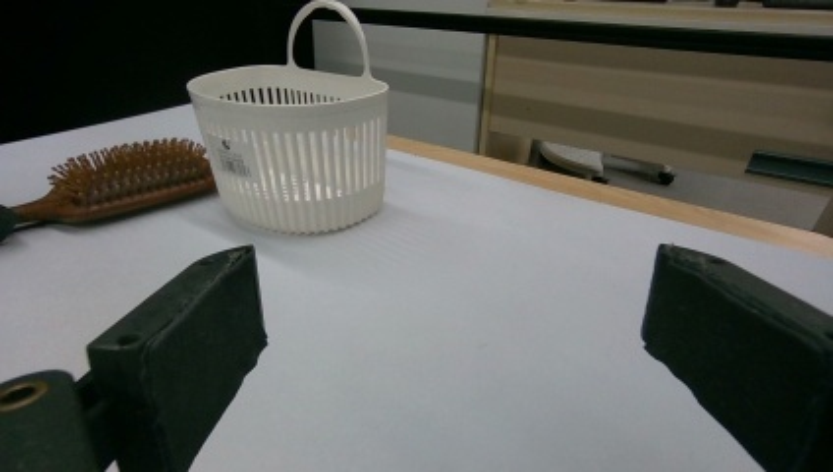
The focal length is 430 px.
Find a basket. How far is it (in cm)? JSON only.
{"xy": [289, 164], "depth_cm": 29.6}
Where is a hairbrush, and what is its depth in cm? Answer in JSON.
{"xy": [126, 177], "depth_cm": 35.8}
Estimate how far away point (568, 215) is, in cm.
36.4
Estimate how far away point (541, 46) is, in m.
1.319
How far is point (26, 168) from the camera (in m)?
0.430
